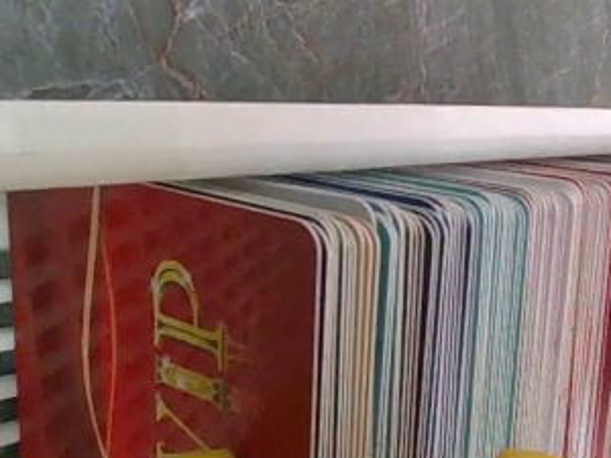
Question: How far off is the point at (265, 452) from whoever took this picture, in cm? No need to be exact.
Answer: About 9 cm.

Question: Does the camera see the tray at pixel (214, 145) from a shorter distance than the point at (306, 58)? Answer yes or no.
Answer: Yes.

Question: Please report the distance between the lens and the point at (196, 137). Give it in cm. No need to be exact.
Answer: About 9 cm.

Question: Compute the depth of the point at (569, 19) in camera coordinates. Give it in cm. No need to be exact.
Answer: About 19 cm.

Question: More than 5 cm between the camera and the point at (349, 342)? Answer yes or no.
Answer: Yes.

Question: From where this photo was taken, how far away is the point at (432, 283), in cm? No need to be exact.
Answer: About 9 cm.

